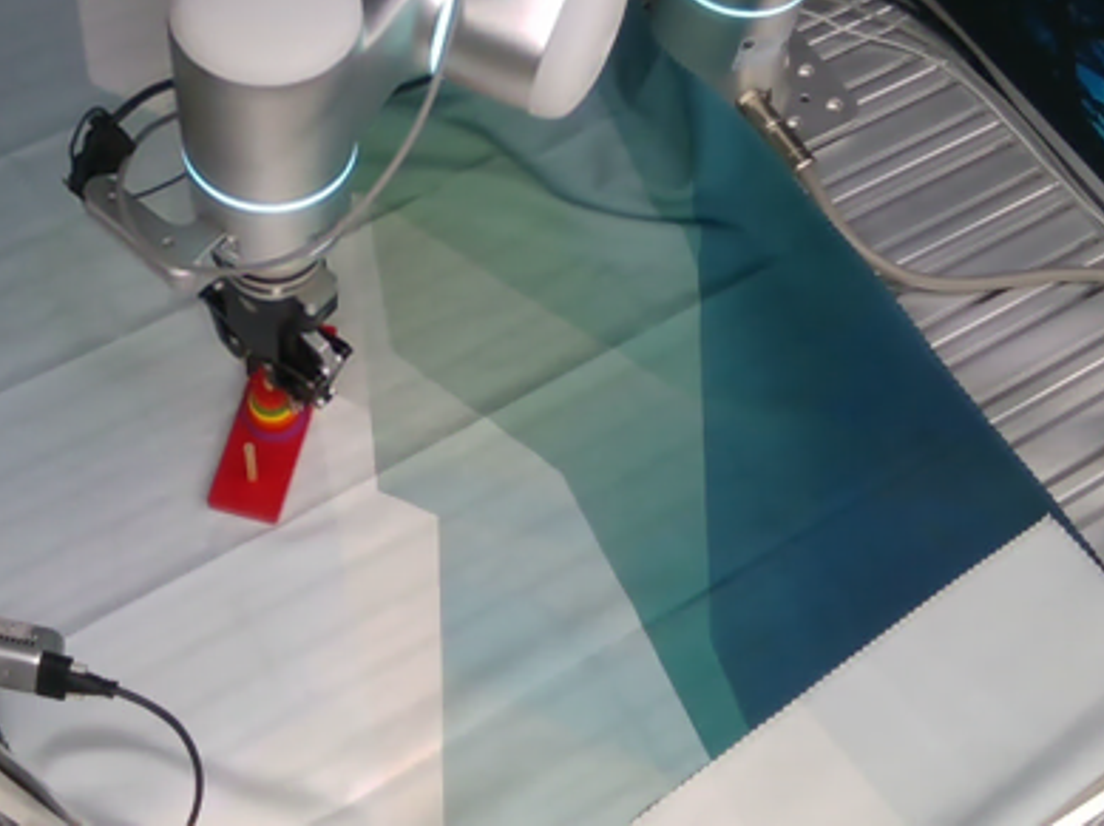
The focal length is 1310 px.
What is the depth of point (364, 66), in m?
0.68
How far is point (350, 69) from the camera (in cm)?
66.1
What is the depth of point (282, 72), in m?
0.63
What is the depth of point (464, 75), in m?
0.73
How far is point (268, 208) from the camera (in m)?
0.74
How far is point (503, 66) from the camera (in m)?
0.71
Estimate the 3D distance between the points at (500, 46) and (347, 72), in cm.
9.4
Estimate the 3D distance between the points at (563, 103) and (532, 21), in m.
0.05
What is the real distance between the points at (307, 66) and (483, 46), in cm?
12.0
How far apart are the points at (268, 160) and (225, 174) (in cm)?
3.2
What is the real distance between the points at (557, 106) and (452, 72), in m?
0.06
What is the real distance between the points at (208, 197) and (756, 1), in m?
0.55
